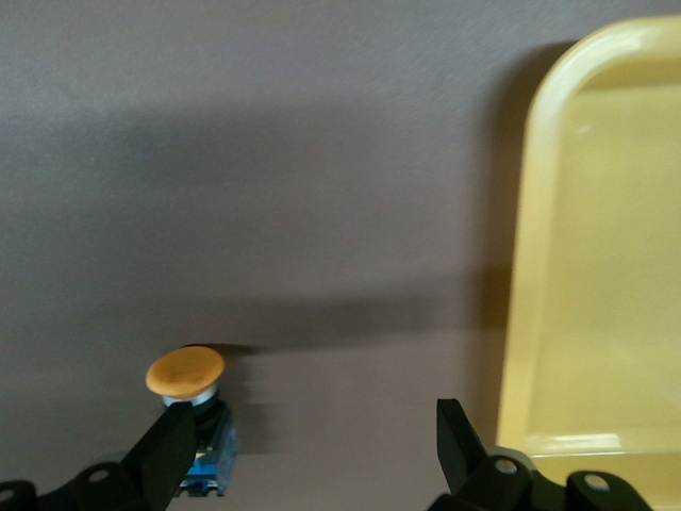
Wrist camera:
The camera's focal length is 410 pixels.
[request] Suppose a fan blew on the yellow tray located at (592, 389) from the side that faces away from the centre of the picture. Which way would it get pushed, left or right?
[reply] left
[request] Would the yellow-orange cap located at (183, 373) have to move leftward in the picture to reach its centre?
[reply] no
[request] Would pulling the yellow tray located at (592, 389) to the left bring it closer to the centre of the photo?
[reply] yes
